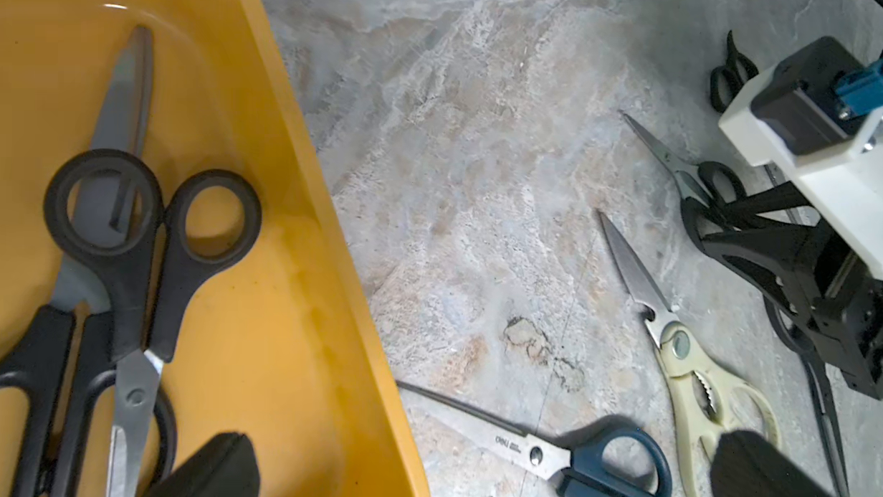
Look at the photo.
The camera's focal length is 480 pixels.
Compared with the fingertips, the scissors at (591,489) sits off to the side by 5.5 centimeters right.
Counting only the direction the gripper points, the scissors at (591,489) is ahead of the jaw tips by 9.1 centimeters.
